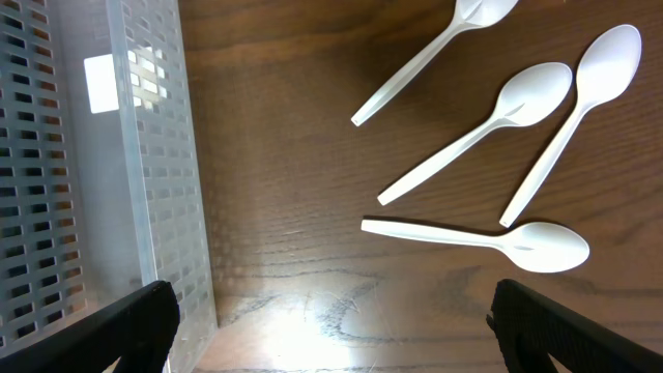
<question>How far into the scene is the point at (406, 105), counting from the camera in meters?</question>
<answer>0.25</answer>
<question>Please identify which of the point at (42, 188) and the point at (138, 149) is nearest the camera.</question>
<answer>point at (138, 149)</answer>
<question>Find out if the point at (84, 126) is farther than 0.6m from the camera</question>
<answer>No.</answer>
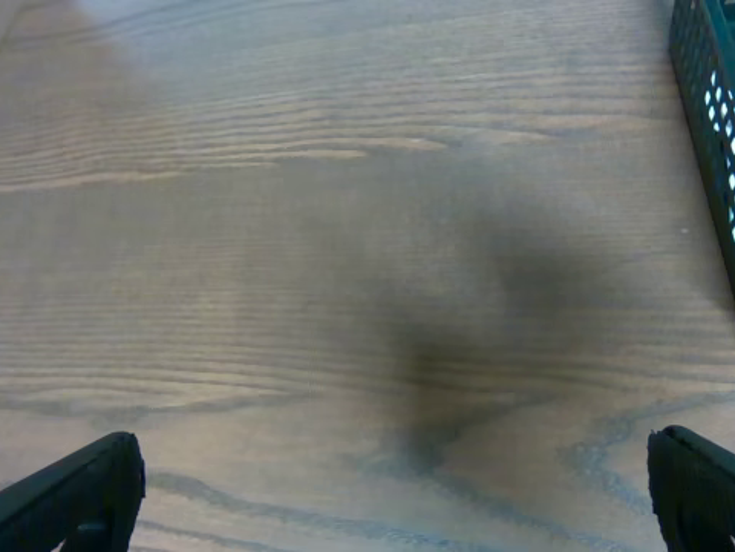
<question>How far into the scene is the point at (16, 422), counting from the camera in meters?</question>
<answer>0.36</answer>
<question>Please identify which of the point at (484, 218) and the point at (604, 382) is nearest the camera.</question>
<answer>point at (604, 382)</answer>
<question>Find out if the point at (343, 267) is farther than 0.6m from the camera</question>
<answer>No.</answer>
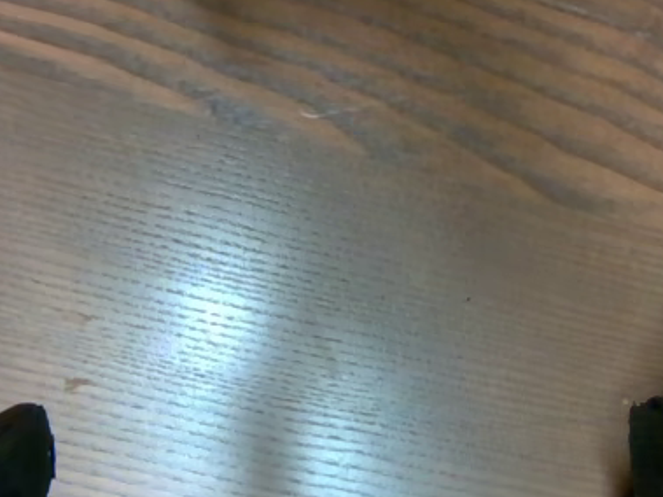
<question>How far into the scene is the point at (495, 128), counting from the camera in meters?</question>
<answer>0.22</answer>
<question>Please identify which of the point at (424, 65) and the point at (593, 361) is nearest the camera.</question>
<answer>point at (424, 65)</answer>
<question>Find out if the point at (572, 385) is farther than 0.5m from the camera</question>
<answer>No.</answer>
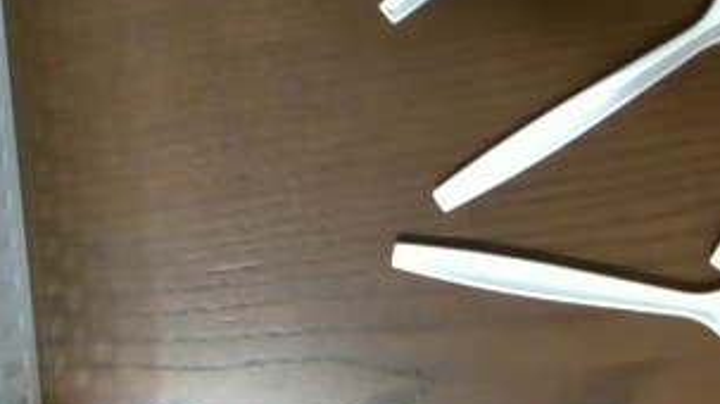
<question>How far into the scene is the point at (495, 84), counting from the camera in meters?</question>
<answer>0.25</answer>
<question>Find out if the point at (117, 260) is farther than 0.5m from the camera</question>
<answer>No.</answer>
